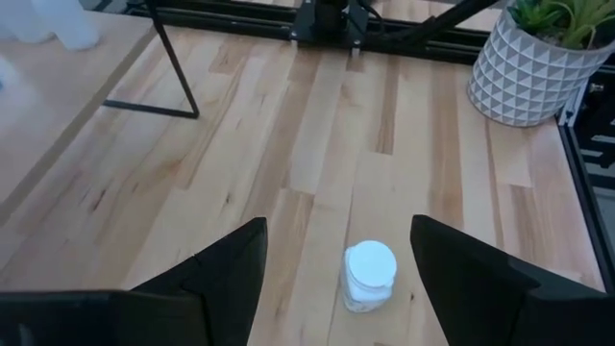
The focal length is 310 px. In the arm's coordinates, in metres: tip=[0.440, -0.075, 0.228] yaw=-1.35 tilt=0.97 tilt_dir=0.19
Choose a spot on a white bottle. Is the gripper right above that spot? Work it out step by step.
White bottle: at (370, 263)
Spot straight below the gripper: (314, 337)
Error right in the picture ≈ 0.043 m
Error up in the picture ≈ 0.042 m
Picture right, in the arm's axes = (cos(yaw), sin(yaw)) = (cos(-1.35), sin(-1.35)) = (0.219, -0.976)
Picture up, in the arm's axes = (-sin(yaw), cos(yaw)) = (0.976, 0.219)
Move = error right × picture right + error up × picture up = 0.043 × (0.219, -0.976) + 0.042 × (0.976, 0.219) = (0.050, -0.033) m
New position = tip + move = (0.440, -0.075) + (0.050, -0.033) = (0.490, -0.108) m
Distance to move = √(0.050² + (-0.033)²) = 0.060 m
Lined up (within 0.02 m)? 0.060 ≥ 0.02, so no
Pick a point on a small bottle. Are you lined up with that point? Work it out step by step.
Small bottle: at (20, 19)
Spot straight below the gripper: (314, 337)
Error right in the picture ≈ -0.281 m
Error up in the picture ≈ 0.244 m
Picture right, in the arm's axes = (cos(yaw), sin(yaw)) = (cos(-1.35), sin(-1.35)) = (0.219, -0.976)
Picture up, in the arm's axes = (-sin(yaw), cos(yaw)) = (0.976, 0.219)
Move = error right × picture right + error up × picture up = -0.281 × (0.219, -0.976) + 0.244 × (0.976, 0.219) = (0.177, 0.328) m
New position = tip + move = (0.440, -0.075) + (0.177, 0.328) = (0.617, 0.253) m
Distance to move = √(0.177² + 0.328²) = 0.373 m
Lined up (within 0.02 m)? 0.373 ≥ 0.02, so no
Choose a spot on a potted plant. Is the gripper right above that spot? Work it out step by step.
Potted plant: at (550, 46)
Spot straight below the gripper: (314, 337)
Error right in the picture ≈ 0.266 m
Error up in the picture ≈ 0.275 m
Picture right, in the arm's axes = (cos(yaw), sin(yaw)) = (cos(-1.35), sin(-1.35)) = (0.219, -0.976)
Picture up, in the arm's axes = (-sin(yaw), cos(yaw)) = (0.976, 0.219)
Move = error right × picture right + error up × picture up = 0.266 × (0.219, -0.976) + 0.275 × (0.976, 0.219) = (0.327, -0.199) m
New position = tip + move = (0.440, -0.075) + (0.327, -0.199) = (0.767, -0.274) m
Distance to move = √(0.327² + (-0.199)²) = 0.383 m
Lined up (within 0.02 m)? 0.383 ≥ 0.02, so no
